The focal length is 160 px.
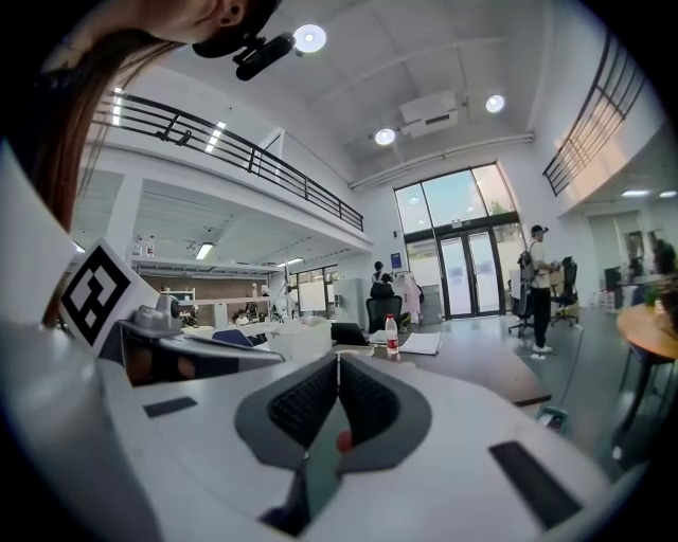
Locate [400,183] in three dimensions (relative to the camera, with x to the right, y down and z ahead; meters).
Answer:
(1.903, -2.868, 4.490)

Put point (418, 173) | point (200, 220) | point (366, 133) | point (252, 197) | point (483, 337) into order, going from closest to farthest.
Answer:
point (483, 337) < point (252, 197) < point (200, 220) < point (366, 133) < point (418, 173)

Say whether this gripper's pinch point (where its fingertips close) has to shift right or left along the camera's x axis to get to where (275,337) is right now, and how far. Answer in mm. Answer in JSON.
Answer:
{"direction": "left", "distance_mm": 331}

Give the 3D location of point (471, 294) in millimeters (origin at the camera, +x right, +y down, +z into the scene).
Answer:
(3458, 549, 3506)

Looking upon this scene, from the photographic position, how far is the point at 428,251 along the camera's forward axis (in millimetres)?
4189

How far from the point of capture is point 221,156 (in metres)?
2.161

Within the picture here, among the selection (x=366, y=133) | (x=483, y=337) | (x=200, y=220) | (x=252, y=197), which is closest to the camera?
(x=483, y=337)

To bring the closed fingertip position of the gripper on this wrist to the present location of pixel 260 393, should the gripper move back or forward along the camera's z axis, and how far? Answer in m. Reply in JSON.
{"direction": "back", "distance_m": 0.049}

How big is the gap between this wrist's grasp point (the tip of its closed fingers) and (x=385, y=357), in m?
0.844

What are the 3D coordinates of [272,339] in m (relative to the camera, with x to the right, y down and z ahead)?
(-0.364, 0.350, 0.783)

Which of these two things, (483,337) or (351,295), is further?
(351,295)

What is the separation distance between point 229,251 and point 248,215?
7.816 feet

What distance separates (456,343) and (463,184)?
16.460 ft

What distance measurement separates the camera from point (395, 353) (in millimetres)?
825

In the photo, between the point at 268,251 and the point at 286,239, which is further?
the point at 268,251

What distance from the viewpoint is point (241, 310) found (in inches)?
196.71

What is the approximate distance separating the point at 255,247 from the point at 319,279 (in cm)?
272.0

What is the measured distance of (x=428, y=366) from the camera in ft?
2.007

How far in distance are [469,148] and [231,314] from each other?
9.077m

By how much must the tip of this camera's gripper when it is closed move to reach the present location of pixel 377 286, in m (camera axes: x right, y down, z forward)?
(0.522, 0.120, 2.089)

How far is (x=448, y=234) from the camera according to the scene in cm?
387.7

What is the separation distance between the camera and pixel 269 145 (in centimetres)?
316.8

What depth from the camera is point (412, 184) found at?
440.7 centimetres

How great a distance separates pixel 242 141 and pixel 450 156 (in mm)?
5159

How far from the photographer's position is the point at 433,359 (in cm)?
66.6

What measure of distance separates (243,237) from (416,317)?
4.369 meters

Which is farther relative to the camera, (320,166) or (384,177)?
(384,177)
